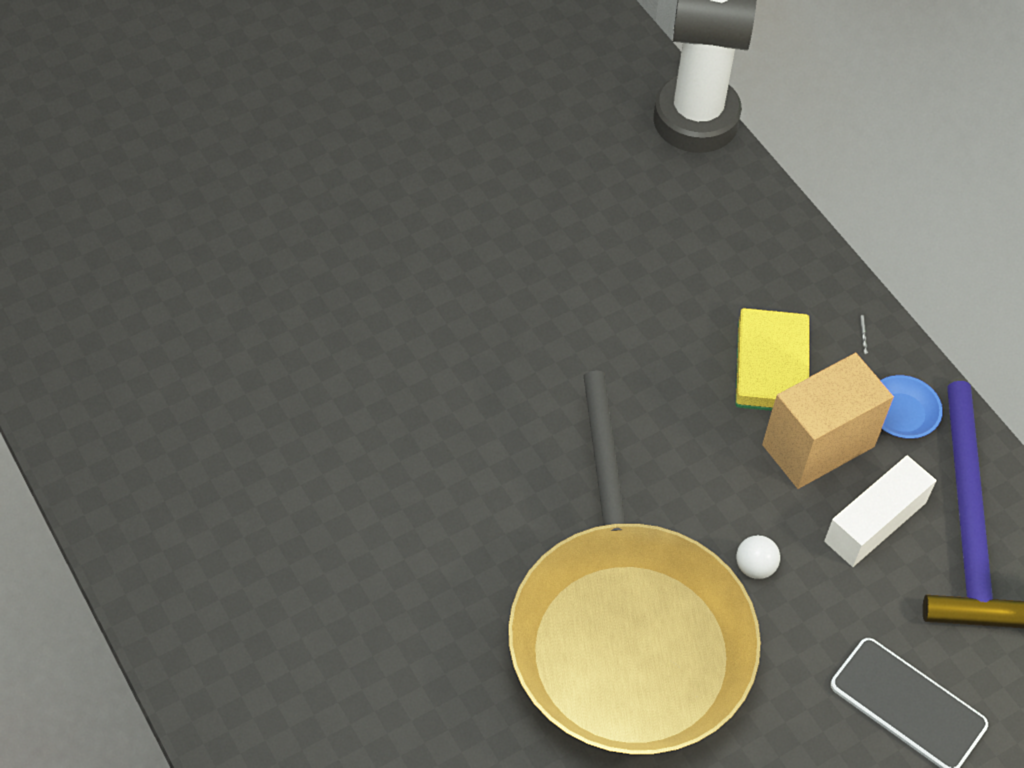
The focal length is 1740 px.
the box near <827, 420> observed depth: 1.74 metres
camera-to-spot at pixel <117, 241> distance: 1.96 metres
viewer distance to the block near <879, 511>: 1.74 metres
